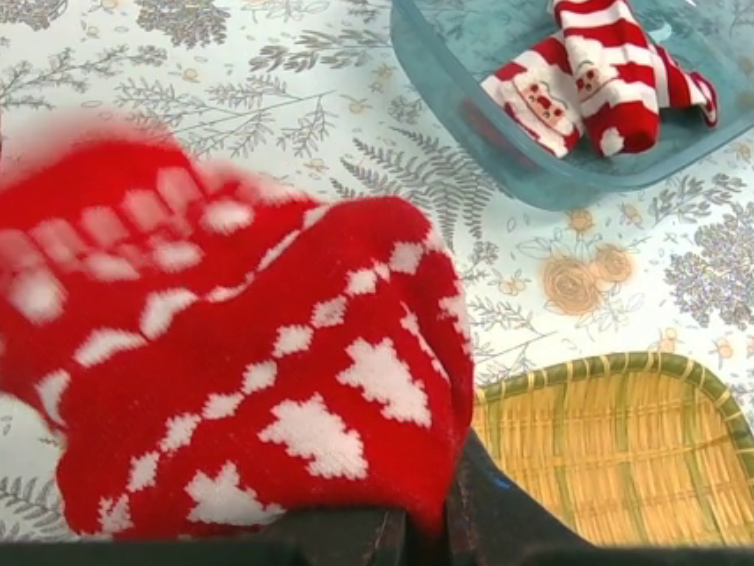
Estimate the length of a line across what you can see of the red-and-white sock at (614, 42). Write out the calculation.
Real size ≈ 5.5 cm
Edge pixels: (565, 46), (646, 40)
Size in the image = √((646 − 565)² + (46 − 40)²) = 81 px
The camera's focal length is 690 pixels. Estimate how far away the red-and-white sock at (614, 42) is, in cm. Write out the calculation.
Distance = focal length × real size ÷ size in the image = 690 × 5.5 ÷ 81 = 46.9 cm
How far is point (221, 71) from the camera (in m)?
0.448
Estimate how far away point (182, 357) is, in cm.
10.0
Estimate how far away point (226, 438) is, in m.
0.089
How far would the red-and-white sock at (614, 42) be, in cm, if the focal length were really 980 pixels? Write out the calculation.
Distance = focal length × real size ÷ size in the image = 980 × 5.5 ÷ 81 = 66.5 cm
